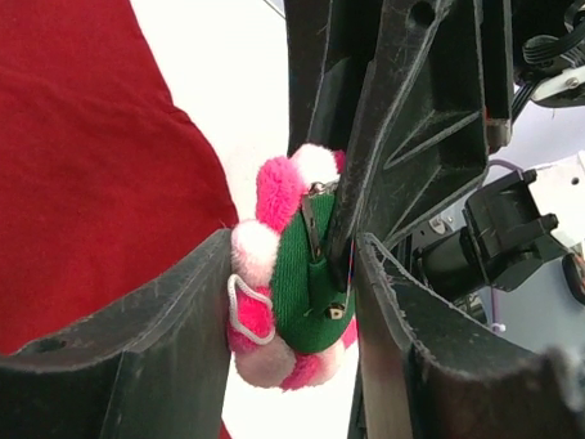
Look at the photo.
Operator: Find: distance between gripper tips and the garment near (1, 184). Use inches. No need to be exact. Write numbers in words.
Robot: ten inches
